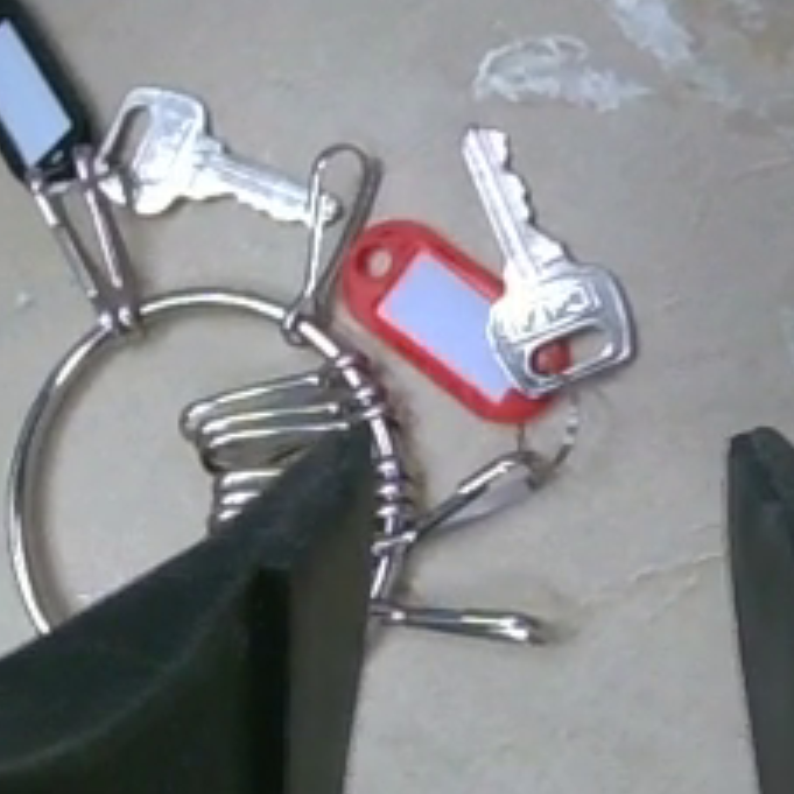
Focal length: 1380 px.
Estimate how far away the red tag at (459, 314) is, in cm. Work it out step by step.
Real span ≈ 2.2 cm
Edge pixels: (418, 365), (493, 273)
Span in the image = √((493 − 418)² + (365 − 273)²) = 119 px
Depth = focal length × real span ÷ span in the image = 1380 × 2.2 ÷ 119 = 25.5 cm
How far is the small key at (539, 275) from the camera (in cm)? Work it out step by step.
Real span ≈ 5.1 cm
Edge pixels: (481, 128), (581, 378)
Span in the image = √((581 − 481)² + (378 − 128)²) = 269 px
Depth = focal length × real span ÷ span in the image = 1380 × 5.1 ÷ 269 = 26.2 cm
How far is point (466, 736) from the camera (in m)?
0.250
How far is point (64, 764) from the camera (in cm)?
6.1
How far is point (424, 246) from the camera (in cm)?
26.0
